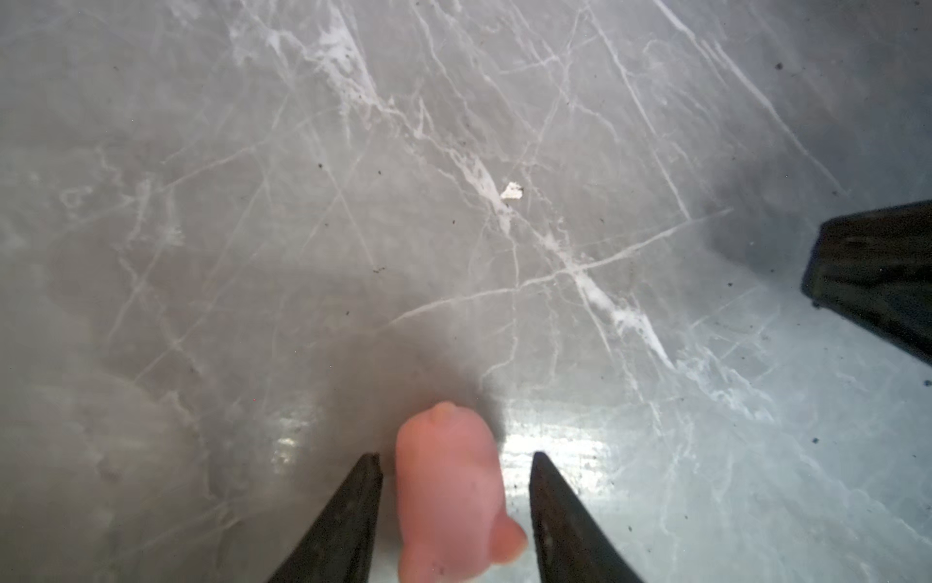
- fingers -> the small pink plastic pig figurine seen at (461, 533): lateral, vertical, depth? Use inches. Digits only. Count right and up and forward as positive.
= 0.1, -0.1, -0.5
